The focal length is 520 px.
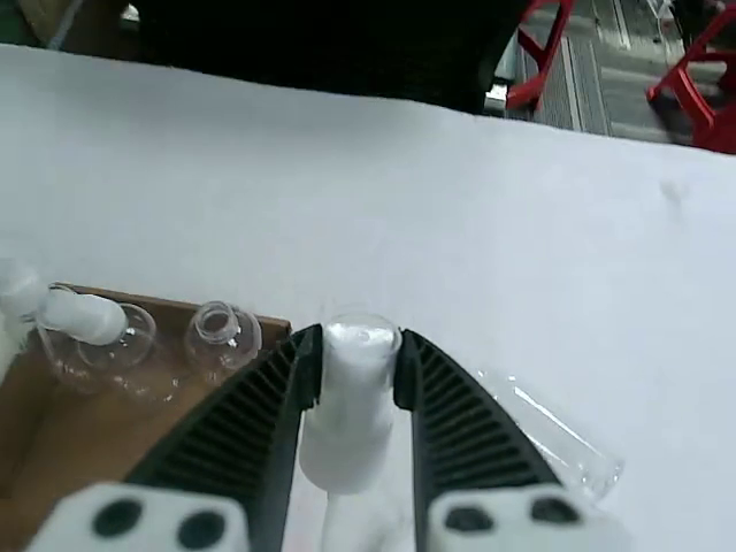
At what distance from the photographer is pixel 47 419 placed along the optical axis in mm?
335

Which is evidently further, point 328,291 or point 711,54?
point 711,54

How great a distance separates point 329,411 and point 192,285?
0.274m

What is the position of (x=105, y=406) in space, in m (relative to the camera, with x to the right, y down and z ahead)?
(-0.180, 0.085, 0.342)

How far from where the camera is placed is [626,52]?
171.8cm

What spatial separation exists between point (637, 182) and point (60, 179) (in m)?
0.500

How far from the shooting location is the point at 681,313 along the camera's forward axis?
419 mm

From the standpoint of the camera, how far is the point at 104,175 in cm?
42.8

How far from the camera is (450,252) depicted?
42.5 cm

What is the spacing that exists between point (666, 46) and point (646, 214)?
165.2 cm

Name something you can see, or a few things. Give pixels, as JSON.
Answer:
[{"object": "clear cylinder", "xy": [553, 436]}]

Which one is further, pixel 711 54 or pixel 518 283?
pixel 711 54

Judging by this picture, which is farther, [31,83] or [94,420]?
[31,83]

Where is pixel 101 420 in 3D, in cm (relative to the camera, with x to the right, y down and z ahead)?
(-18.0, 9.3, 33.8)

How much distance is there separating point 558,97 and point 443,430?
1.678 metres

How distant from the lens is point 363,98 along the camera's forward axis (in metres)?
0.495

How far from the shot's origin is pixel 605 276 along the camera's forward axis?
0.428 m

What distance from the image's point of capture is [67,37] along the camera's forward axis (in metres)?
1.125
